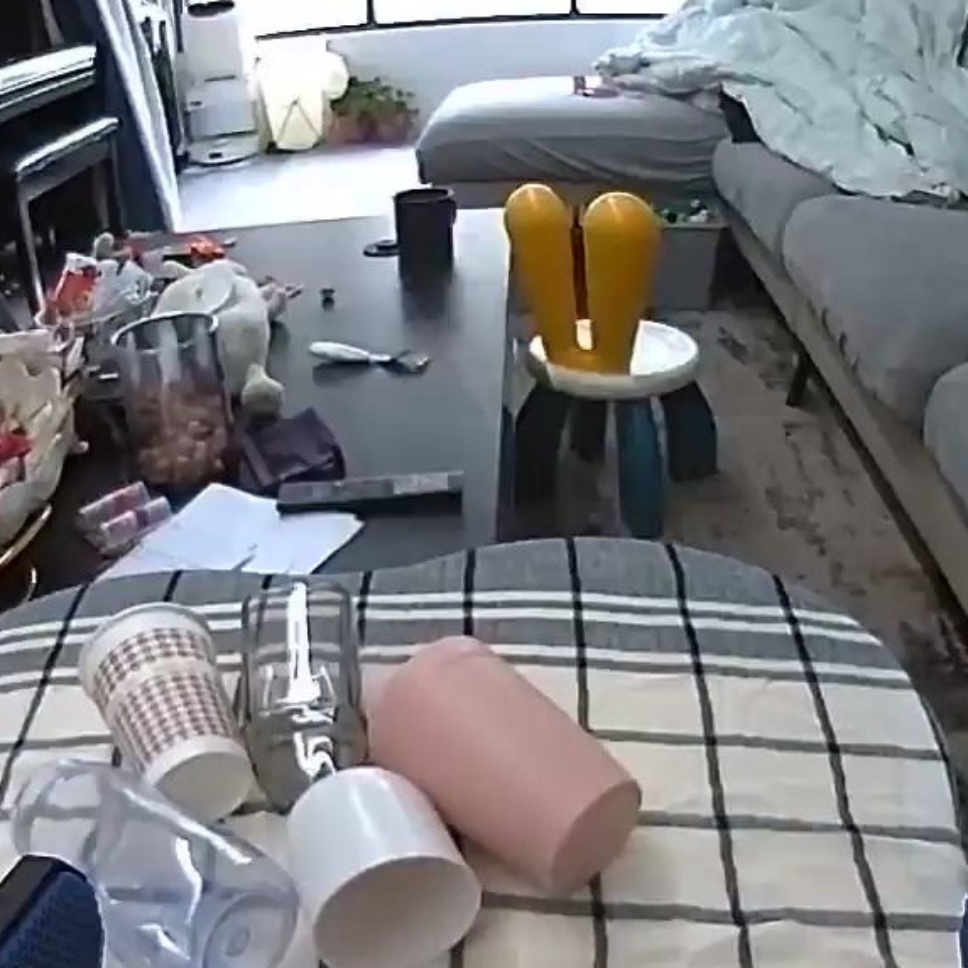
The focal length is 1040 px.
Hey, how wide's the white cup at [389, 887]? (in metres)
approx. 0.060 m

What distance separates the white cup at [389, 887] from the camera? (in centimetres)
approx. 37.0 cm

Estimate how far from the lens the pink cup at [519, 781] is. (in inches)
approx. 16.0 in

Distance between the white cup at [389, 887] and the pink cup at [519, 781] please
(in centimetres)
approx. 6.9 cm

